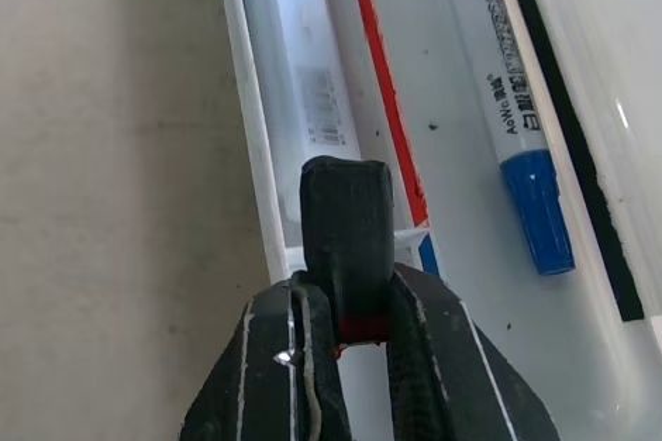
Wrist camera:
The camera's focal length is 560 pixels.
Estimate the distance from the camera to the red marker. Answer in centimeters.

Roughly 9 centimeters from the viewpoint.

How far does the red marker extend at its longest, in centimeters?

Best guess, 3 centimeters.

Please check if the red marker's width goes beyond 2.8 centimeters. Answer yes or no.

no

